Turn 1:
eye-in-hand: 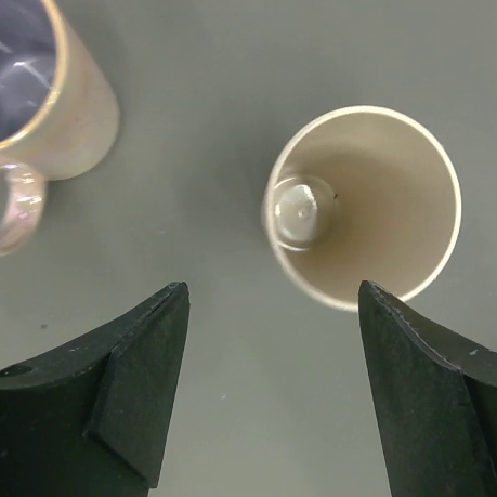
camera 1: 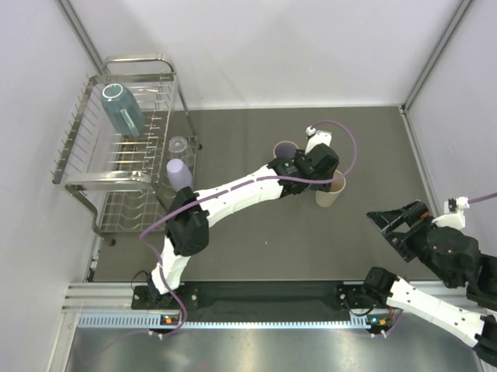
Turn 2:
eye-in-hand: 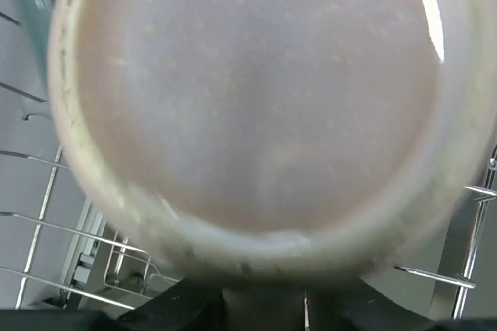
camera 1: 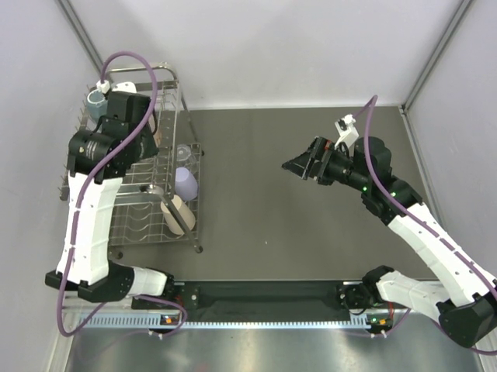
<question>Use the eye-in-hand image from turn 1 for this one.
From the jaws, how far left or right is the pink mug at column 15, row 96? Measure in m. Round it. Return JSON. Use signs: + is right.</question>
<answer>{"right_m": -0.17}</answer>
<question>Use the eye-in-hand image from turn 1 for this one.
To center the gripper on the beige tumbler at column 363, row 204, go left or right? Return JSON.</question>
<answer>{"answer": "right"}</answer>
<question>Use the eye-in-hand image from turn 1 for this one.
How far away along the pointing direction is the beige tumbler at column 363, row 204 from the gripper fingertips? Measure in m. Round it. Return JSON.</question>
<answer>{"answer_m": 0.11}</answer>
